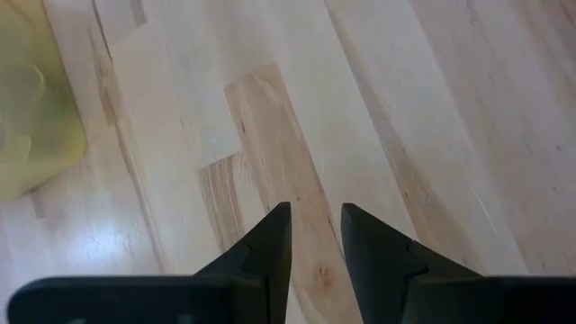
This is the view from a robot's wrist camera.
What advance is still needed to bring the fingertips level with the yellow translucent bin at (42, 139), in cm? Answer in JSON.
=> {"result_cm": 10.9}
side-to-side offset of the yellow translucent bin from fingertips
Give it in cm. Answer in JSON. Positive means right.
=> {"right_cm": -19.3}
